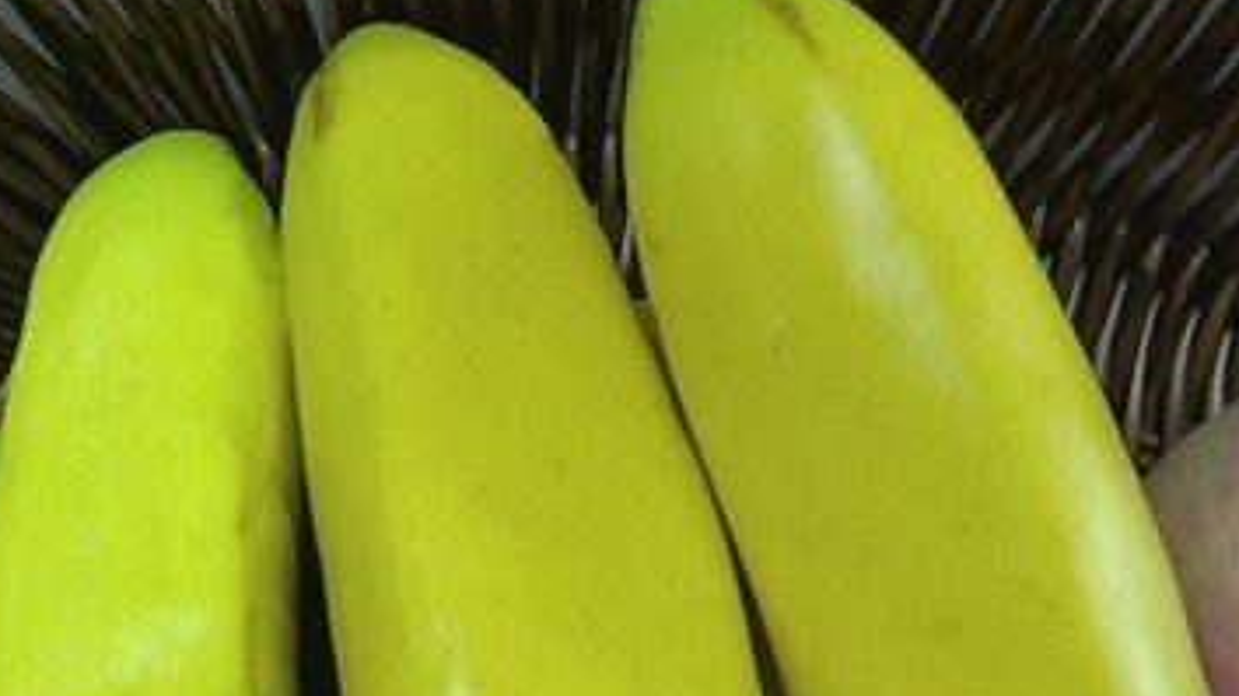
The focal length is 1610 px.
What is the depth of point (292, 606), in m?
0.181
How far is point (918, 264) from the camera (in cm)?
15.2
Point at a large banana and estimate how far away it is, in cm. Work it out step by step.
Location: (918, 466)
Edges: (769, 614), (1152, 531)
Size in pixels = sqrt((1152 - 769)^2 + (614 - 531)^2) = 392 px
Actual size ≈ 3.6 cm
Depth = focal length * actual size / size in pixels = 1610 * 3.6 / 392 = 14.8 cm
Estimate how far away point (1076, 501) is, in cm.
14.7
